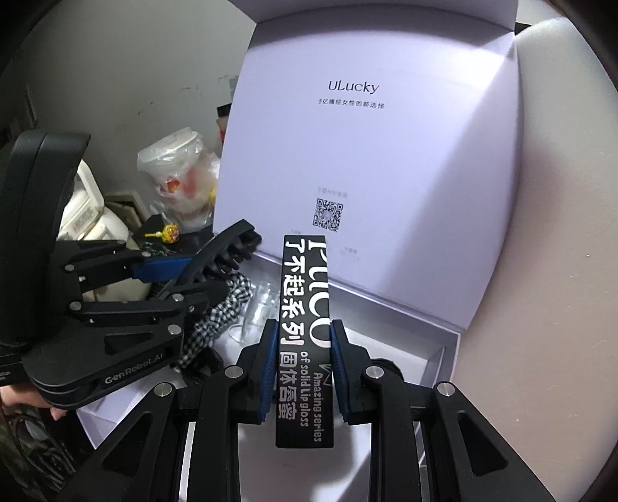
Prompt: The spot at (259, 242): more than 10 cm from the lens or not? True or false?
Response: True.

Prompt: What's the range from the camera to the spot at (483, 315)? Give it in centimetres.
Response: 11.2 cm.

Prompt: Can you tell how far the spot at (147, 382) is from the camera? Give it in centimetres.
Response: 17.2 cm.

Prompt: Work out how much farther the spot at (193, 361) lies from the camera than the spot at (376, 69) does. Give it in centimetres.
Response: 5.1 cm.

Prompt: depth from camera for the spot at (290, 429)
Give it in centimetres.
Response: 8.0 cm.

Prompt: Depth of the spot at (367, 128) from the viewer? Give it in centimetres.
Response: 12.4 cm.

